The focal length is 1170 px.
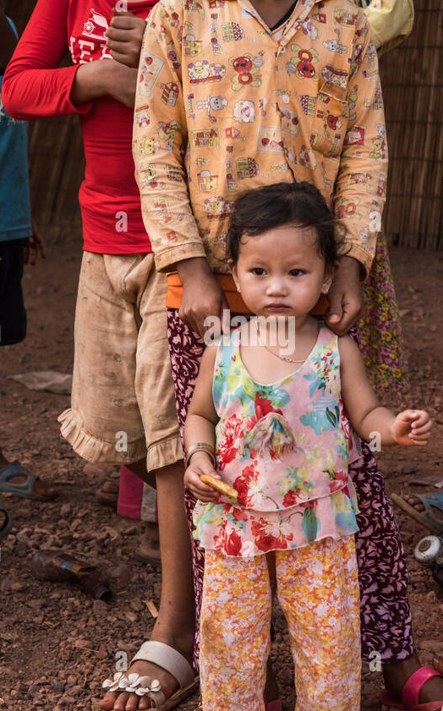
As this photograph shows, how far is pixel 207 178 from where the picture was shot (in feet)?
7.68

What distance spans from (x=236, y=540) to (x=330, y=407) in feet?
1.04

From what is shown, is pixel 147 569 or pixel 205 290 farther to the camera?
pixel 147 569

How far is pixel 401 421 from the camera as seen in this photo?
2.07m

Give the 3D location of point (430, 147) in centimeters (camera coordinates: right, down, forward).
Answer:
(120, -119, 670)

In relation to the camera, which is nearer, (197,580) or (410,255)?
(197,580)

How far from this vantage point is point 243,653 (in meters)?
2.33

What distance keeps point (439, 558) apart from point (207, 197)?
3.49 ft

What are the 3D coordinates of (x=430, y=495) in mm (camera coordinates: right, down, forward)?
(638, 428, 3541)

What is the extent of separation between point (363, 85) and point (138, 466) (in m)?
1.14

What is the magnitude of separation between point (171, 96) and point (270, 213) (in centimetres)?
35

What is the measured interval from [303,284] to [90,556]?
1551 millimetres

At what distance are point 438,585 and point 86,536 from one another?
3.79 ft

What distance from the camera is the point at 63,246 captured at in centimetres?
732

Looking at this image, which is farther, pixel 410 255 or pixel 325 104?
pixel 410 255

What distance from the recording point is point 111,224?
2681 mm

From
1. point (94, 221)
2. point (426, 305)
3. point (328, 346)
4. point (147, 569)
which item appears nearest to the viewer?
point (328, 346)

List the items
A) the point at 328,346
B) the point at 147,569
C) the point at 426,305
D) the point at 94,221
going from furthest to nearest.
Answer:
the point at 426,305, the point at 147,569, the point at 94,221, the point at 328,346

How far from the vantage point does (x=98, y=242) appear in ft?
8.90

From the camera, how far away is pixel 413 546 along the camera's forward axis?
11.3ft

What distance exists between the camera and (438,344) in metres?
5.40

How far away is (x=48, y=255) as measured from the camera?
715 cm

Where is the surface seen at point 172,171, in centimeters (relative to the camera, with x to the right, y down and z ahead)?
(-10, -37, 234)
